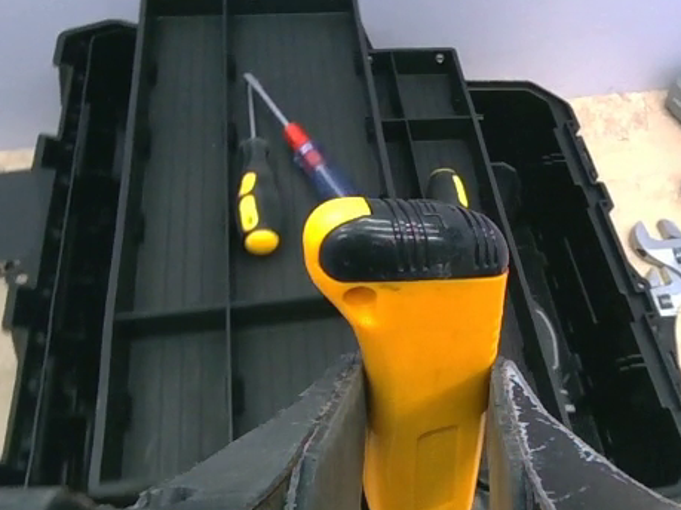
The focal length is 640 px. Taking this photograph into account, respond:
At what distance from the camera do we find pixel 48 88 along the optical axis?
2.089 feet

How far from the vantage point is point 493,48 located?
69.7 centimetres

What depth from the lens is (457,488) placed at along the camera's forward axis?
151 mm

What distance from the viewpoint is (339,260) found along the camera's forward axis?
0.382 feet

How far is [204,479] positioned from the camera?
8.3 centimetres

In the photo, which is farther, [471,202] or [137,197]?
[471,202]

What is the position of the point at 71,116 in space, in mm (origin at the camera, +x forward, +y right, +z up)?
(487, -183, 96)

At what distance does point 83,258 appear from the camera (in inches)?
17.61

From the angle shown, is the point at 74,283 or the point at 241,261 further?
the point at 74,283

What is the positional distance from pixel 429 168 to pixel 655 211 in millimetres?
348

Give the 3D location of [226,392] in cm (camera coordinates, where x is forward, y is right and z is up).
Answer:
(33.2, -5.5, -6.8)

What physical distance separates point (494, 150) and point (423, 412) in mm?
575

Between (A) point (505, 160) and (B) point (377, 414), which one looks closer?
(B) point (377, 414)

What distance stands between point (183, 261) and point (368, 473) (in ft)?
0.83

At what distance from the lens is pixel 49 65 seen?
618mm

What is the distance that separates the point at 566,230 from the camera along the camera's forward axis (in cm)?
57.4

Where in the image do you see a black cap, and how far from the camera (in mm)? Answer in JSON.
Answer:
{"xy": [413, 242], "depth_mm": 116}

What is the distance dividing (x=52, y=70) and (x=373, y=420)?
58.2 centimetres
